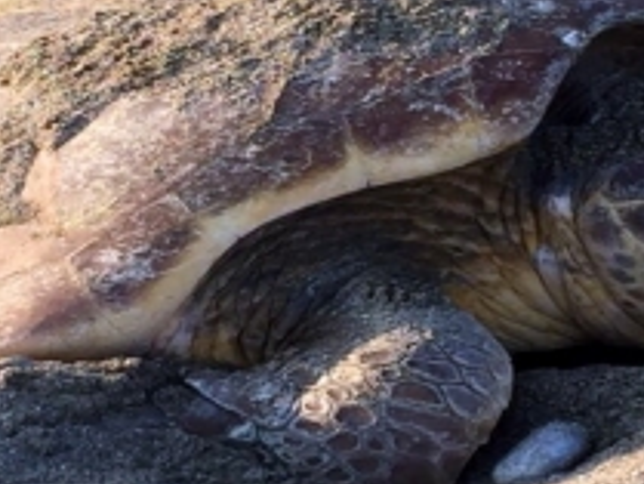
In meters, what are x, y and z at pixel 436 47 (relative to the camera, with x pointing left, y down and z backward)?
(-0.14, -0.24, -2.75)

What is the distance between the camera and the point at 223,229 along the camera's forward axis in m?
2.66

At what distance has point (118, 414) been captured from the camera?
2553 mm

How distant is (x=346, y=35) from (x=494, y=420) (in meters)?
0.57

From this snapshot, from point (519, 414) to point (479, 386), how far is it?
12 centimetres

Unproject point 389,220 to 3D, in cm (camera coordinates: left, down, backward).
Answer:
(-9, -3, -284)

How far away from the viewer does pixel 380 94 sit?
2.70m

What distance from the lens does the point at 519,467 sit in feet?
8.01

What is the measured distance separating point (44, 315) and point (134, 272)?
118mm

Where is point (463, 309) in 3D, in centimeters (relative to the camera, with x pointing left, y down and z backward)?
(-18, 9, -285)

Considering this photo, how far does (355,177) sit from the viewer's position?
2678mm

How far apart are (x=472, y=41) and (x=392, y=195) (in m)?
0.22

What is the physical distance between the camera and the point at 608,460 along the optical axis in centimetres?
236

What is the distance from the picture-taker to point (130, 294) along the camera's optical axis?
265cm

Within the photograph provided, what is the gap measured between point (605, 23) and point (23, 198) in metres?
0.78

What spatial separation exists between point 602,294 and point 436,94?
363 millimetres

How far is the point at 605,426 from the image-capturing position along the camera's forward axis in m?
2.51

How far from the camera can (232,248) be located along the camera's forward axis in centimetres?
271
